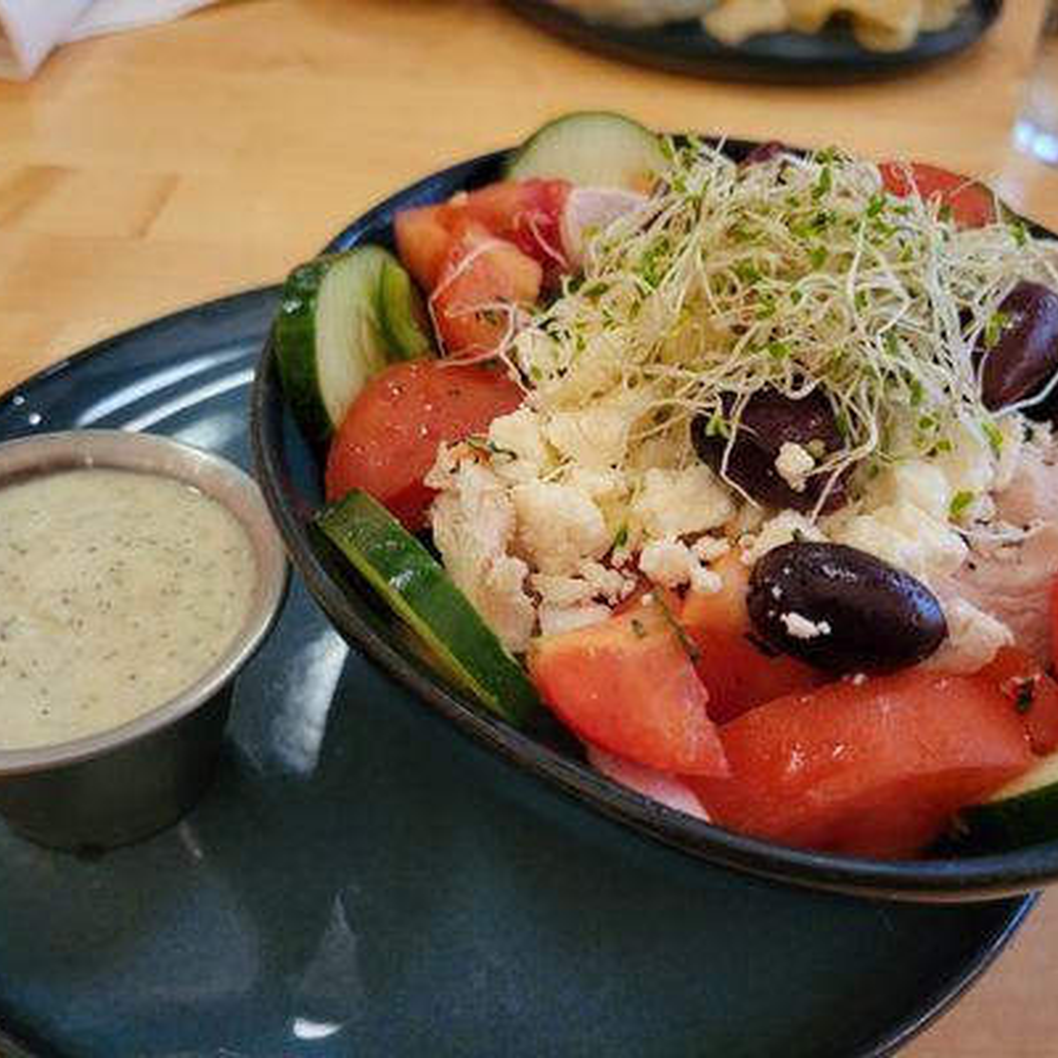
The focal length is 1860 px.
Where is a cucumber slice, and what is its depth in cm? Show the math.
Pixel: (429, 604)
Edges: (337, 503), (530, 715)
Size in the image = √((530 - 337)² + (715 - 503)²) = 287 px
Physical size ≈ 4.0 cm
Distance = focal length × physical size / size in the image = 1860 × 4.0 / 287 = 25.9 cm
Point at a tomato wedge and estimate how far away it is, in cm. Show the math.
Pixel: (866, 763)
Edges: (699, 794), (1024, 733)
Size in the image = √((1024 - 699)² + (794 - 733)²) = 331 px
Physical size ≈ 4.5 cm
Distance = focal length × physical size / size in the image = 1860 × 4.5 / 331 = 25.3 cm
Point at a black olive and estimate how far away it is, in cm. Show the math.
Pixel: (845, 609)
Edges: (752, 583), (945, 636)
Size in the image = √((945 - 752)² + (636 - 583)²) = 200 px
Physical size ≈ 2.7 cm
Distance = focal length × physical size / size in the image = 1860 × 2.7 / 200 = 25.1 cm
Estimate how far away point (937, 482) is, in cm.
27.6
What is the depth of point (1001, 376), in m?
0.29
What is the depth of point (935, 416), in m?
0.28
